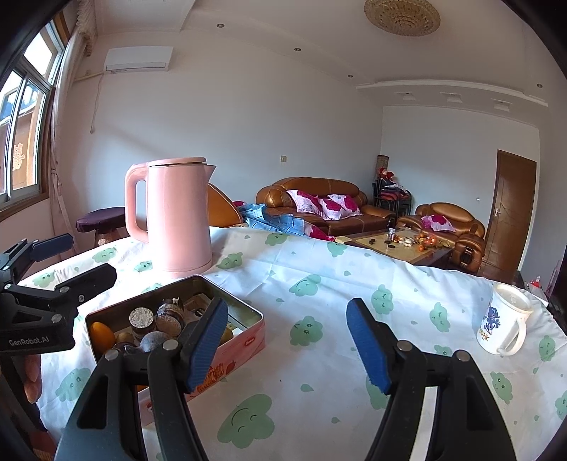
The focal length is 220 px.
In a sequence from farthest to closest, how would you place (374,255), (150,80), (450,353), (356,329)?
(150,80)
(374,255)
(450,353)
(356,329)

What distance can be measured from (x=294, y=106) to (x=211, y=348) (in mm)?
3337

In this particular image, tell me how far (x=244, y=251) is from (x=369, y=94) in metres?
4.590

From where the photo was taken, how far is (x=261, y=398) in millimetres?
179

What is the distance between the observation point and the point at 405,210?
3.725 meters

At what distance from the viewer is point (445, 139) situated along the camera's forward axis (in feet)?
9.700

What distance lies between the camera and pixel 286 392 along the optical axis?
18.9 centimetres

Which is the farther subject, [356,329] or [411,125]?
[411,125]

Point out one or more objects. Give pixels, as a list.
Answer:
- white mug (503, 325)

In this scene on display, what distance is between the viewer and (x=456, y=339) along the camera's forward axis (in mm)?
252

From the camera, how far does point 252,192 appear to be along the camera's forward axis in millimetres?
2778

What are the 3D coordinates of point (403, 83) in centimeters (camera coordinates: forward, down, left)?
(253.9, -272.5, -199.8)

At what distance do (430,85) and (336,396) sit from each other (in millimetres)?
4113

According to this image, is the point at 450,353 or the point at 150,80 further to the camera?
the point at 150,80

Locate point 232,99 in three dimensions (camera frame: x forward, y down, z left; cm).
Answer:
(220.0, -178.7, 66.3)

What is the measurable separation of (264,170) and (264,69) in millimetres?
1491

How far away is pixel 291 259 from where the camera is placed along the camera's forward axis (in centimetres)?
44.6

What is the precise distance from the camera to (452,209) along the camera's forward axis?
2.849 m
